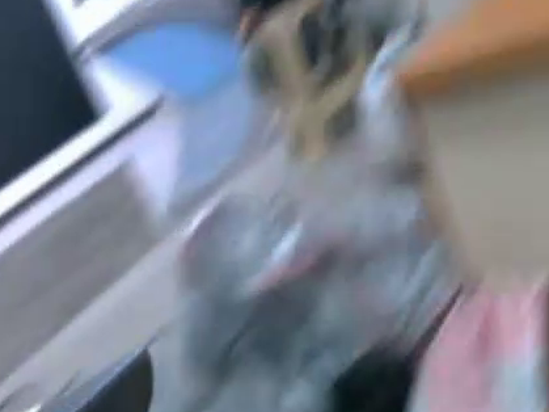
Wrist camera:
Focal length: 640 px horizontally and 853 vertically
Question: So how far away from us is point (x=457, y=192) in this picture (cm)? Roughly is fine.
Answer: 54 cm

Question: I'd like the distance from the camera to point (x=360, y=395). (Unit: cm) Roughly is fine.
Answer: 96 cm

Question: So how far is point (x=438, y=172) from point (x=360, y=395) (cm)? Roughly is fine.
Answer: 47 cm

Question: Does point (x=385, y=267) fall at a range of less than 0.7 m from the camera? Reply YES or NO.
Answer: NO

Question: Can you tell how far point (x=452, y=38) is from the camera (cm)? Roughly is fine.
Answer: 53 cm

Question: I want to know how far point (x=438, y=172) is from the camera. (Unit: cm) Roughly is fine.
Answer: 55 cm

